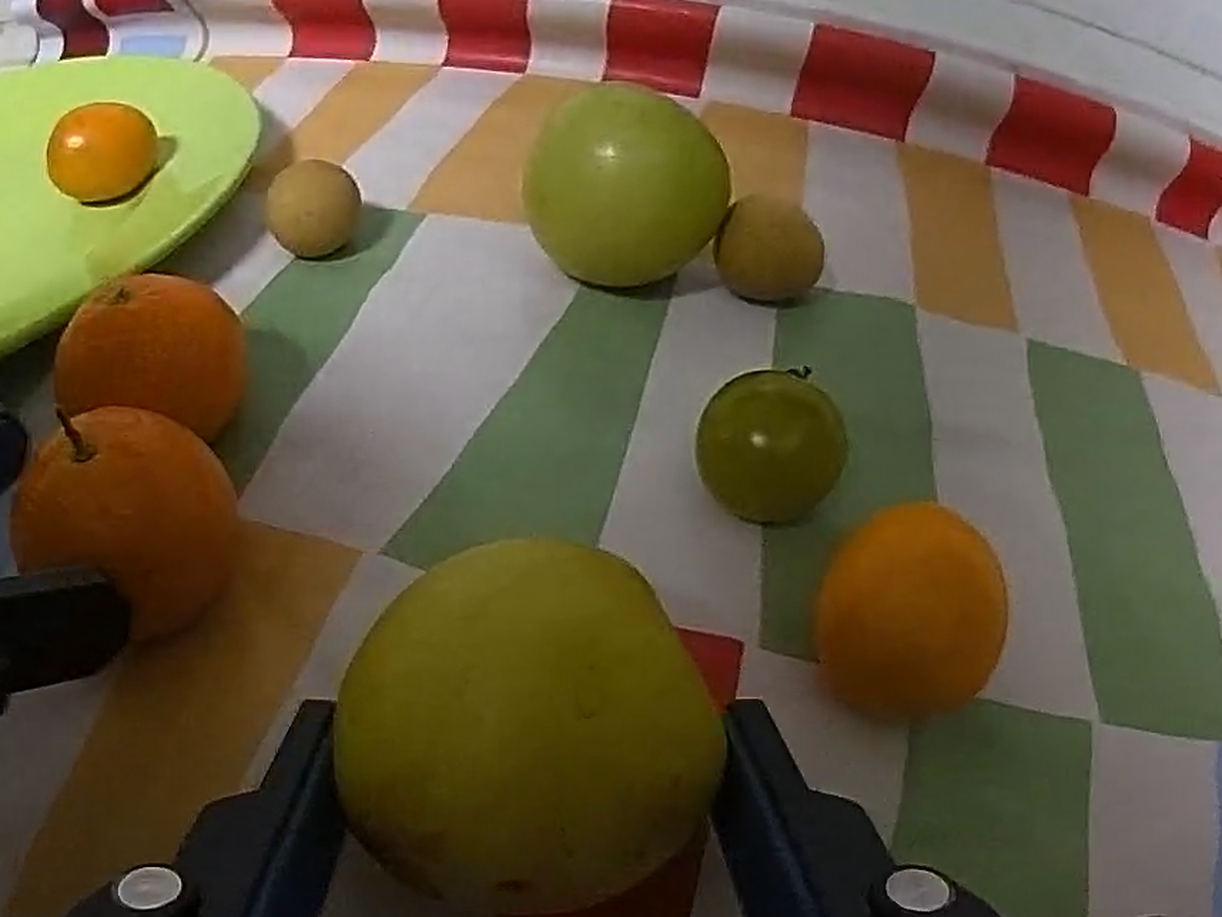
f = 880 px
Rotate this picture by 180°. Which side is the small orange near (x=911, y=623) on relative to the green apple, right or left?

Left.

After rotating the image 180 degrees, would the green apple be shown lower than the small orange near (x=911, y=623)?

Yes.

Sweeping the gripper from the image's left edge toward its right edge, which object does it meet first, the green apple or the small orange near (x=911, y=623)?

The green apple.

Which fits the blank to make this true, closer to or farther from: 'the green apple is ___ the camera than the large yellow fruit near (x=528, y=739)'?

Farther from.

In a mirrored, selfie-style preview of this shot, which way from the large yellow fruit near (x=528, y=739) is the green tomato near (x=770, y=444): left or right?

Left.

